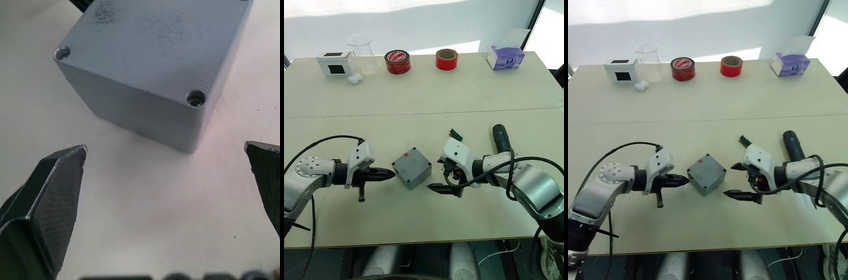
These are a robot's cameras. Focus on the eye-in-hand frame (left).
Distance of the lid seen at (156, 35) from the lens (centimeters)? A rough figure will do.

The depth is 11cm.

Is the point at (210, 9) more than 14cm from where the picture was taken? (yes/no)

no

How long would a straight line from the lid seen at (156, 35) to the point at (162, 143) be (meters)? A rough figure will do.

Around 0.07m, point to point.

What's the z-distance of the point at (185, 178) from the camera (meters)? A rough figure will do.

Around 0.15m.

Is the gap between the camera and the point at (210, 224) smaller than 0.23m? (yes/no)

yes

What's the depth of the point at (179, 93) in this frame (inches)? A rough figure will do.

About 4in from the camera.

